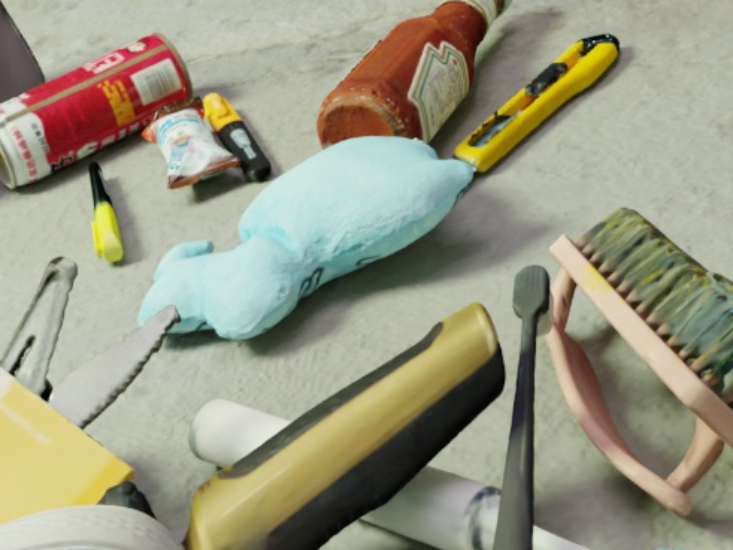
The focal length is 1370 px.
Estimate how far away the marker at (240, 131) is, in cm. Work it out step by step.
Edge pixels: (206, 94), (267, 180)
Real span parallel to the image plane ≈ 6.4 cm
Span in pixels = √((267 − 206)² + (180 − 94)²) = 105 px
Distance = focal length × real span ÷ span in pixels = 1370 × 6.4 ÷ 105 = 83.5 cm
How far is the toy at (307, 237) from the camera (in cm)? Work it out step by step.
Edge pixels: (139, 323), (431, 148)
Real span parallel to the image plane ≈ 16.4 cm
Span in pixels = √((431 − 139)² + (323 − 148)²) = 340 px
Distance = focal length × real span ÷ span in pixels = 1370 × 16.4 ÷ 340 = 66.1 cm
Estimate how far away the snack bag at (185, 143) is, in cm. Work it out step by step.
Edge pixels: (171, 112), (205, 179)
Real span parallel to the image plane ≈ 4.4 cm
Span in pixels = √((205 − 171)² + (179 − 112)²) = 75 px
Distance = focal length × real span ÷ span in pixels = 1370 × 4.4 ÷ 75 = 80.4 cm
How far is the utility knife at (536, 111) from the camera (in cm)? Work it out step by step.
Edge pixels: (467, 163), (616, 37)
Real span parallel to the image plane ≈ 10.6 cm
Span in pixels = √((616 − 467)² + (163 − 37)²) = 195 px
Distance = focal length × real span ÷ span in pixels = 1370 × 10.6 ÷ 195 = 74.5 cm
